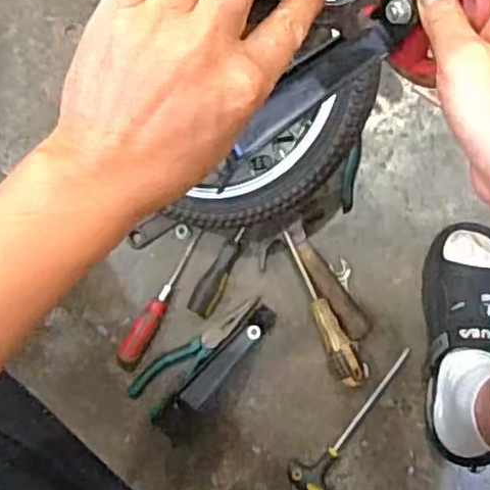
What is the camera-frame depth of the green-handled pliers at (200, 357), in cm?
86.9
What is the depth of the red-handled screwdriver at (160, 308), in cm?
88.6
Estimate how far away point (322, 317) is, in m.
0.84
